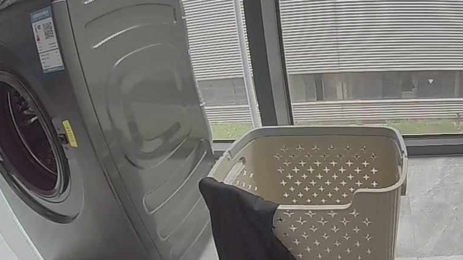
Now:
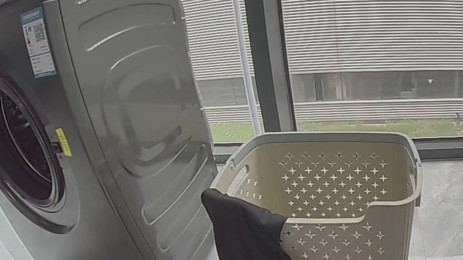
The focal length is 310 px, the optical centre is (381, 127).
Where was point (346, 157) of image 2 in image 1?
[338, 150]
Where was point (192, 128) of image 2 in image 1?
[192, 124]
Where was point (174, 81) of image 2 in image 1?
[176, 80]
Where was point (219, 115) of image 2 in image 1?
[220, 115]
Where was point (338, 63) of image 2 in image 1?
[339, 63]
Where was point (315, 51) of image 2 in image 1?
[316, 52]
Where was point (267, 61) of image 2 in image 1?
[265, 61]
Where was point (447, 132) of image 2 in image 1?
[444, 131]
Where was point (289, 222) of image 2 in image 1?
[281, 208]
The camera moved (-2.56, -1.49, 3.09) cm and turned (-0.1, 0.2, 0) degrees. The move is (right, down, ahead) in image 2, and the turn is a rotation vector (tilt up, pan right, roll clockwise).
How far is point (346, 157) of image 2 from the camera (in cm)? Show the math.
Same point in image 1: (338, 150)
Lens distortion: small
Corrected for the turn = (338, 150) rotated by (0.1, -0.2, 0) degrees = (337, 149)
Parallax in x = 337 - 346 = -9 px, too small to triangulate
Depth by eye ~ 72.3 cm
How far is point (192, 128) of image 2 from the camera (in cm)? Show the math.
Same point in image 1: (192, 124)
Lens distortion: too large to triangulate
Depth by eye ~ 73.7 cm
